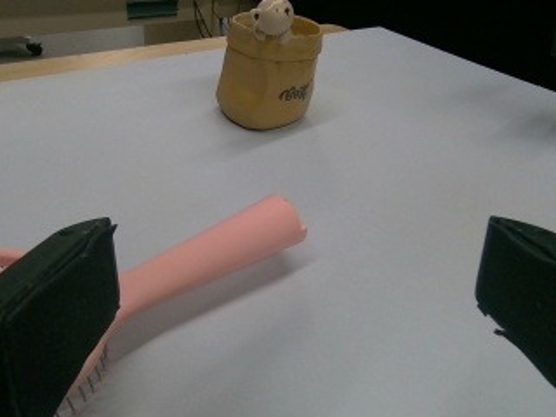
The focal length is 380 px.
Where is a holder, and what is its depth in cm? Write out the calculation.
Pixel: (270, 73)
Edges: (224, 56), (313, 74)
Size in pixels = sqrt((313 - 224)^2 + (74 - 56)^2) = 91 px
Real size ≈ 7.4 cm
Depth = focal length * real size / size in pixels = 380 * 7.4 / 91 = 30.9 cm
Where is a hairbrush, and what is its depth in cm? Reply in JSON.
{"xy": [202, 252], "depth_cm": 17.4}
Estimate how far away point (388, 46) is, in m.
0.580
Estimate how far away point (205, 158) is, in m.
0.280
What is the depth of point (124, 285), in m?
0.157
